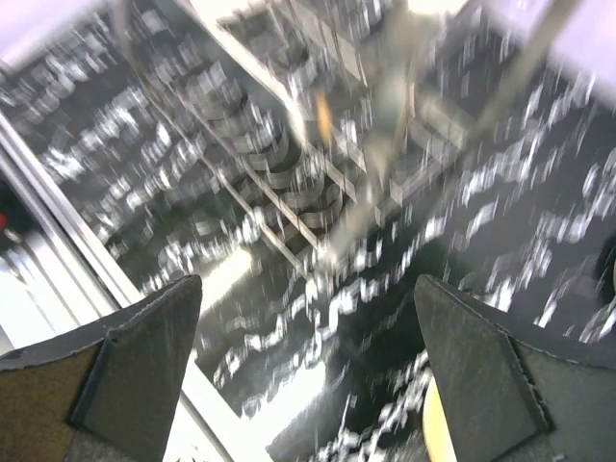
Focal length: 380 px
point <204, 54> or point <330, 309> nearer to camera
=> point <330, 309>
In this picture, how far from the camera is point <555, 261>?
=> ~49.5 cm
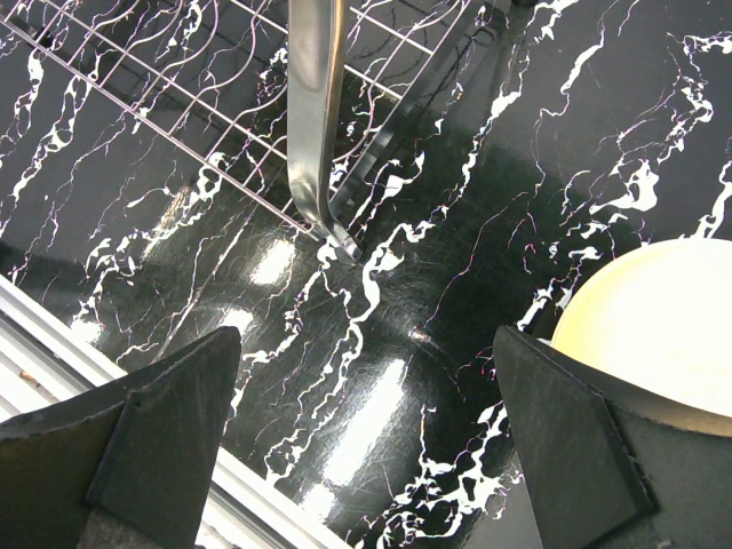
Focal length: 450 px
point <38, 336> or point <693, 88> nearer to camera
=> point <693, 88>
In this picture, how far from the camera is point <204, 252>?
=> ~38.2 cm
